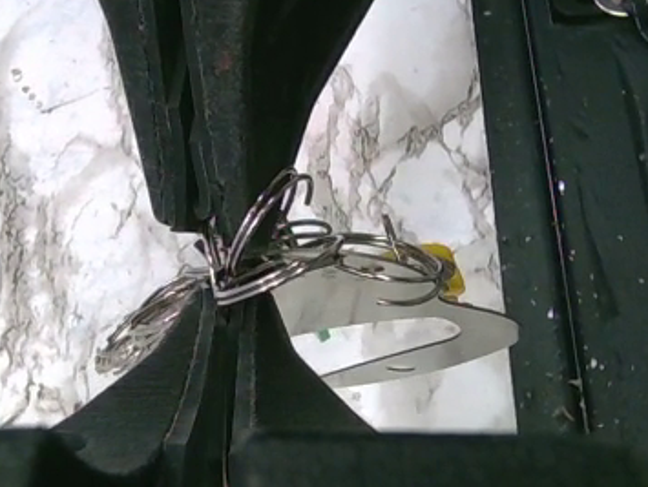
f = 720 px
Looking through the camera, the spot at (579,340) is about 340 millimeters away.
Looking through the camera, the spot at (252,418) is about 83 millimeters away.
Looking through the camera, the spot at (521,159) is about 376 millimeters away.
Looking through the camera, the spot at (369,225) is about 366 millimeters away.
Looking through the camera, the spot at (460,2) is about 408 millimeters away.
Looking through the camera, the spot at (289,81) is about 121 millimeters away.
